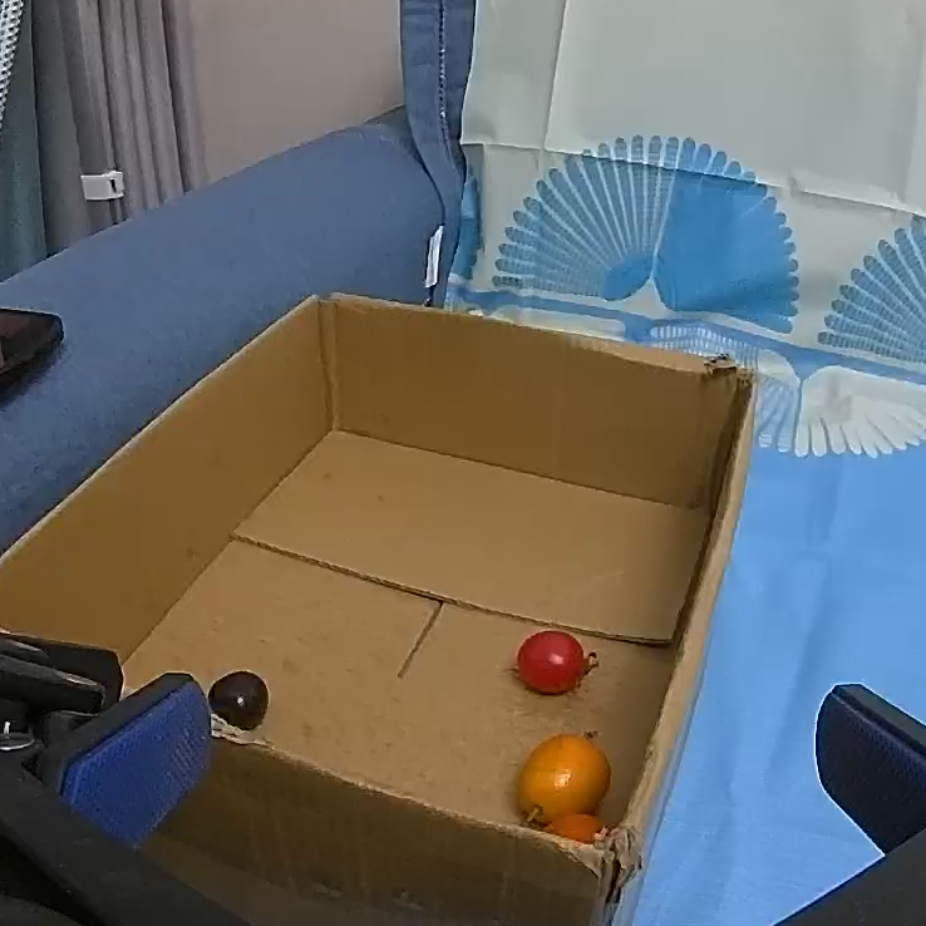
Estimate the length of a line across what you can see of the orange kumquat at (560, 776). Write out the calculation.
True size ≈ 3.8 cm
Edge pixels: (517, 787), (609, 766)
Size in pixels = √((609 - 517)² + (787 - 766)²) = 94 px
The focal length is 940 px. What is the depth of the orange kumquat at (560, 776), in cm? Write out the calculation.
Depth = focal length · true size / size in pixels = 940 · 3.8 / 94 = 38.0 cm
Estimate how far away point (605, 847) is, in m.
0.260
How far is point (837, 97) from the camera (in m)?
0.692
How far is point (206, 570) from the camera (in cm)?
50.6
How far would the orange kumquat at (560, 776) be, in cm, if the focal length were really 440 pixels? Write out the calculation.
Depth = focal length · true size / size in pixels = 440 · 3.8 / 94 = 17.8 cm
